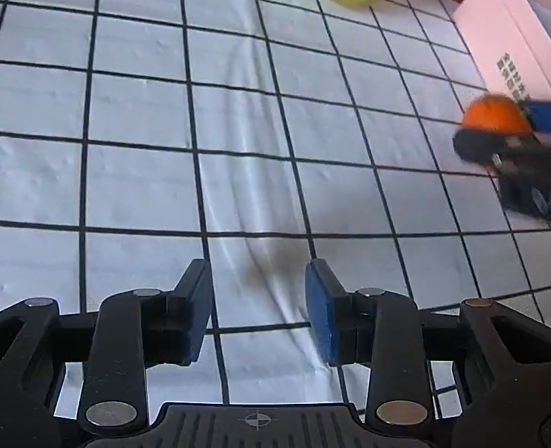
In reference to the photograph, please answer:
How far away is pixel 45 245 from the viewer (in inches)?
6.35

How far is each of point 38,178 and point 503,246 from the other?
240 millimetres

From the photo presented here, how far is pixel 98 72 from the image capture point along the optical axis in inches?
7.97

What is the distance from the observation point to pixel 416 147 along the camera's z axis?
0.881 feet

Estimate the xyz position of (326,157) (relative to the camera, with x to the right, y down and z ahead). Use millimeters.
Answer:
(25, -32, 236)

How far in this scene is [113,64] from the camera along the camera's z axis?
20.8 centimetres

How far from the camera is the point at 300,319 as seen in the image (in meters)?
0.191

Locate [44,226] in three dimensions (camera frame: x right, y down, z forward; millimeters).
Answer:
(-83, 3, 164)

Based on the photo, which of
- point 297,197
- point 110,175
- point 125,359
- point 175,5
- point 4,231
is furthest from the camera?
point 175,5

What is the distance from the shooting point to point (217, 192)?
7.94 inches

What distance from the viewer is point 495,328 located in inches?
3.30

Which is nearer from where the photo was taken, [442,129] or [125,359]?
[125,359]

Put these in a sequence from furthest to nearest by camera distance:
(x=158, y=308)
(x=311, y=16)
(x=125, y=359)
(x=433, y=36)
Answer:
(x=433, y=36) > (x=311, y=16) > (x=158, y=308) > (x=125, y=359)

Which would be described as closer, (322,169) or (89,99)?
(89,99)

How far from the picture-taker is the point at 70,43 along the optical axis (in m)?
0.203

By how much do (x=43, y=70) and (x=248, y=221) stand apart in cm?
11.1

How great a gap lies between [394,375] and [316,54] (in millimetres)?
230

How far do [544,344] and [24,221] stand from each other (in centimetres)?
16.3

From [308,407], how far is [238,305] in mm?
117

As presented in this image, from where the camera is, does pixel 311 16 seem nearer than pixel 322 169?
No

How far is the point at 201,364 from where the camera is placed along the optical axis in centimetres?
16.7

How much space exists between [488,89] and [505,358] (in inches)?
12.36

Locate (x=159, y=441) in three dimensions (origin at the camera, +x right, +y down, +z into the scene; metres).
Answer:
(-0.015, 0.030, 0.060)
